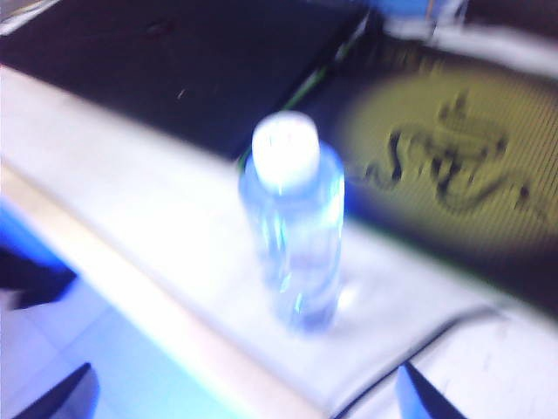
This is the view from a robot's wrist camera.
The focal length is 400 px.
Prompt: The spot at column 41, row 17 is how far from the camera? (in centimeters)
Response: 47.5 cm

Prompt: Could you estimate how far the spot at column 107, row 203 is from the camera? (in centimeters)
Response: 39.3 cm

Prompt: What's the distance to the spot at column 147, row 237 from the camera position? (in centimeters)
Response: 36.7 cm

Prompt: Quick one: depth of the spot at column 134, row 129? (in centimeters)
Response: 45.1 cm

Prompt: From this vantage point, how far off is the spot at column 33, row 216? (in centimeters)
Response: 39.0 cm

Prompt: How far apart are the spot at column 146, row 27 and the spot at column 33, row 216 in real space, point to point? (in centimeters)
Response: 23.0 cm

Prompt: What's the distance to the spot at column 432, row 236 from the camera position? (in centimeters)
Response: 28.0 cm

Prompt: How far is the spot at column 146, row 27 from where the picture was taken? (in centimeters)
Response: 43.6 cm

